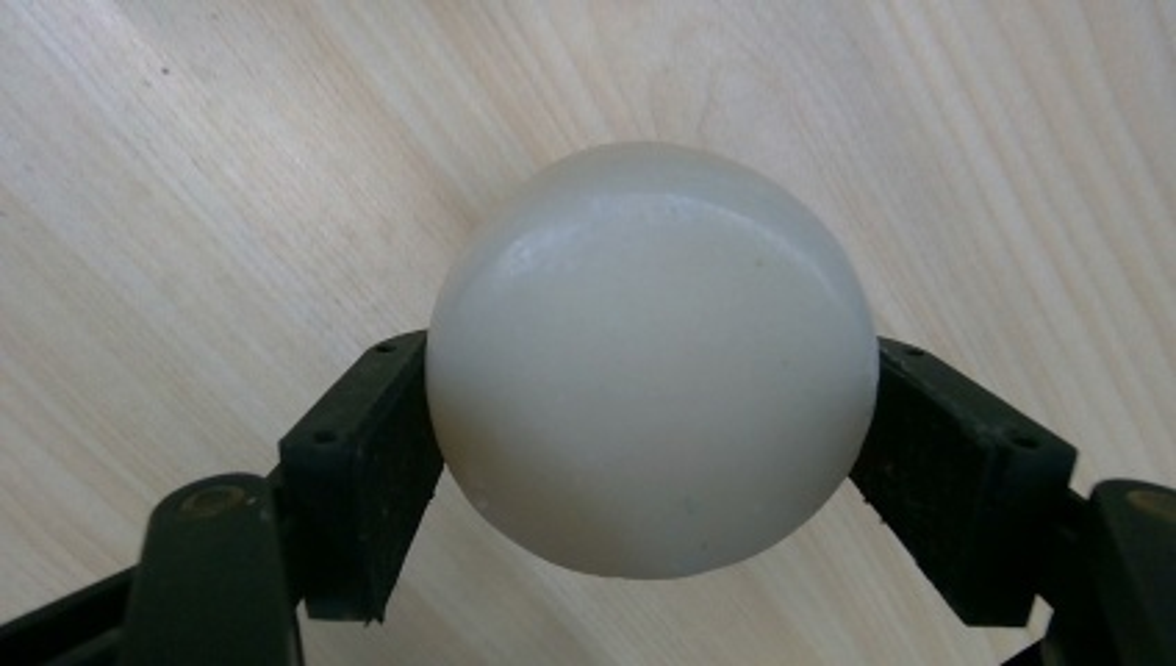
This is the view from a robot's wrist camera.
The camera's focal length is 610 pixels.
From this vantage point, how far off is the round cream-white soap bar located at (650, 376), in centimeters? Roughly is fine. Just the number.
8

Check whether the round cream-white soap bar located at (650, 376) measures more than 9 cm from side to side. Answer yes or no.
No

